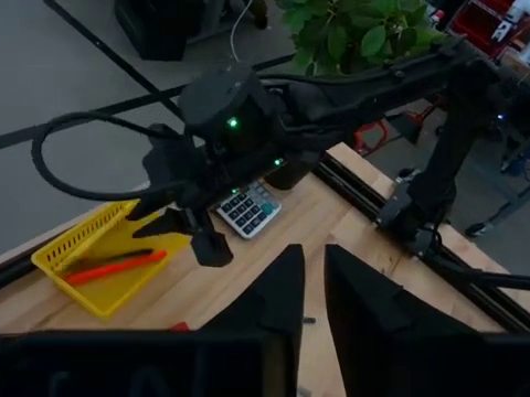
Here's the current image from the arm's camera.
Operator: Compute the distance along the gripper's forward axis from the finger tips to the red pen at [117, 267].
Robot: 32.2cm.
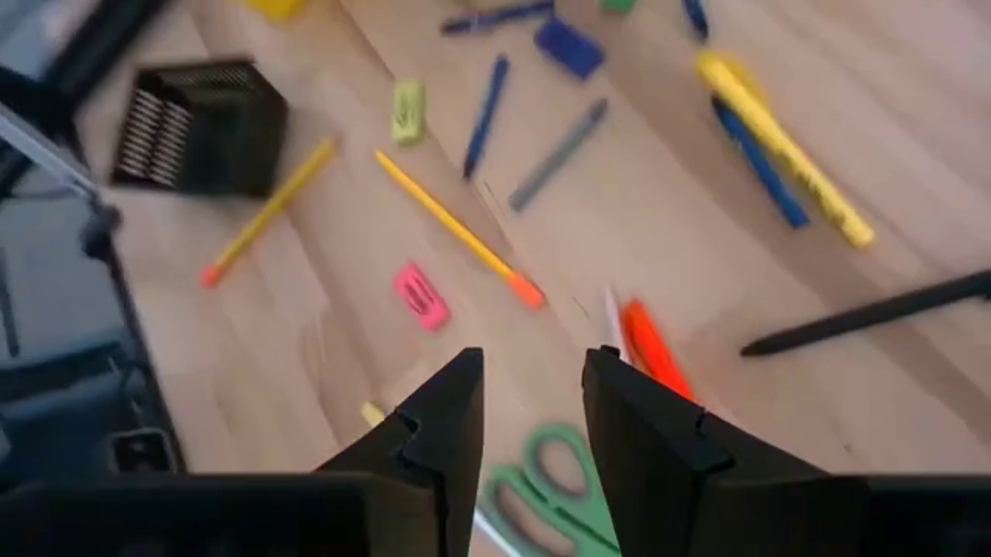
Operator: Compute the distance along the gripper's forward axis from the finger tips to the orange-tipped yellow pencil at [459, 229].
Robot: 23.5cm.
